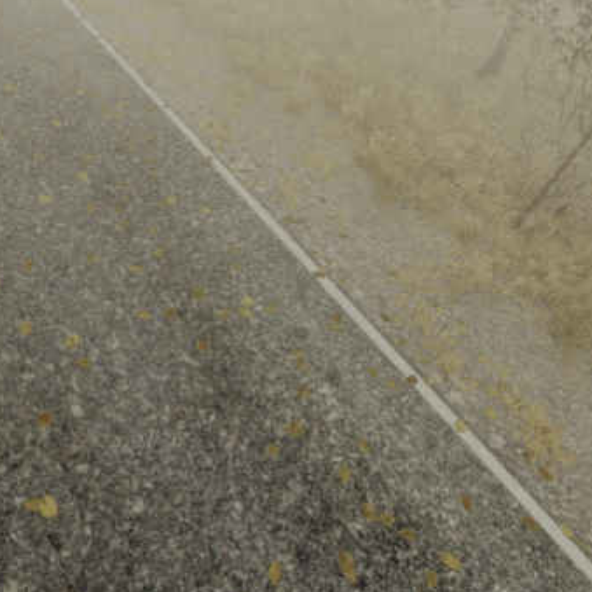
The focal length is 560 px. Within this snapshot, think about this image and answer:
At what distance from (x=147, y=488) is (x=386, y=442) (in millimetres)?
2194

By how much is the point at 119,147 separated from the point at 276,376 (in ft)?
12.1

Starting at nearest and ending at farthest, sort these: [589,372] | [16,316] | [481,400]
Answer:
[16,316] → [481,400] → [589,372]

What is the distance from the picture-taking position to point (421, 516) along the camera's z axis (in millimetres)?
4998

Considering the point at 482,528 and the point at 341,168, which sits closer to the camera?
the point at 482,528

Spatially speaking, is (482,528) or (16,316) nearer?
(16,316)

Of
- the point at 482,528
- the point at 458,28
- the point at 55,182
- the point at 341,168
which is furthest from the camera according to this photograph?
the point at 458,28

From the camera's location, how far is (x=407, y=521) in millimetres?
4914

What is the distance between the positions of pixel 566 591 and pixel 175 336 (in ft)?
12.0

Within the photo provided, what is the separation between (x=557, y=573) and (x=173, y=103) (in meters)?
7.23

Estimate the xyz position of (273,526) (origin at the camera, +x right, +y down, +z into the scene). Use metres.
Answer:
(-0.21, 1.67, 4.41)

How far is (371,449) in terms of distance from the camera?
5.19m

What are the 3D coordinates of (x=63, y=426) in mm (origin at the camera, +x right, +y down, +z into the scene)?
(-1805, 1001, 4225)

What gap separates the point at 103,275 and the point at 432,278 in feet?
13.9

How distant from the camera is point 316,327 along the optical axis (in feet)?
19.7

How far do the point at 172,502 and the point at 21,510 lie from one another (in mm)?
1047

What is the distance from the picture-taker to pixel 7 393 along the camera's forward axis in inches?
166

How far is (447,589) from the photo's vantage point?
15.3 ft

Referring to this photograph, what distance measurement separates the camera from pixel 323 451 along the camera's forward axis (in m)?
5.02

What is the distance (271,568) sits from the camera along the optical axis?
4191 mm

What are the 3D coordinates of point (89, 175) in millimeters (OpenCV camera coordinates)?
(-2472, -1441, 6255)

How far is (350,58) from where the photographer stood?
37.7 ft

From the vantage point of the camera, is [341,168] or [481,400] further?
[341,168]
